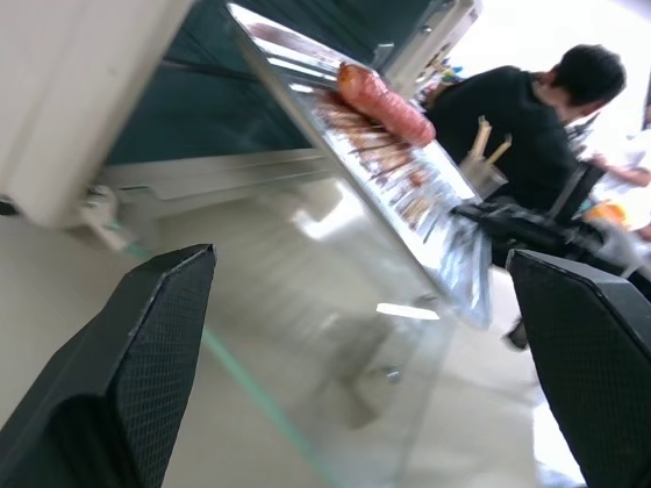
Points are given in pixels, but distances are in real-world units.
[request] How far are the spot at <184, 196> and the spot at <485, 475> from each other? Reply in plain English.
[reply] A string stretched from the spot at <184, 196> to the spot at <485, 475> would measure 239 mm.
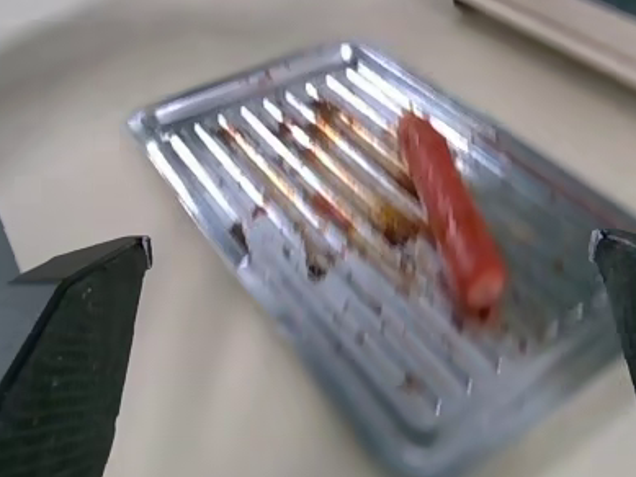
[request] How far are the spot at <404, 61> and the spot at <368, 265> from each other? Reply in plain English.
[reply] A string stretched from the spot at <404, 61> to the spot at <368, 265> would measure 164 mm.
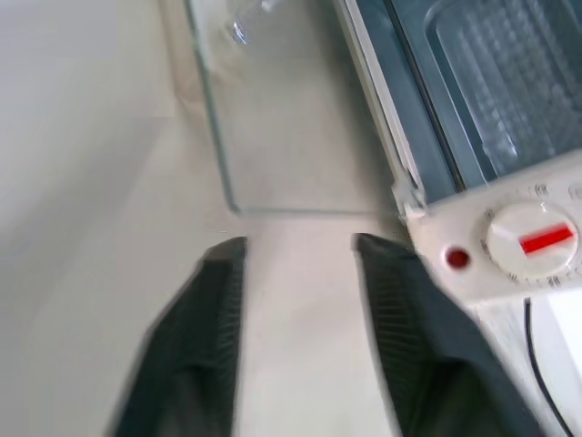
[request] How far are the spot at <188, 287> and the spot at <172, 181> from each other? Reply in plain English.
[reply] A string stretched from the spot at <188, 287> to the spot at <172, 181> would measure 87 mm.
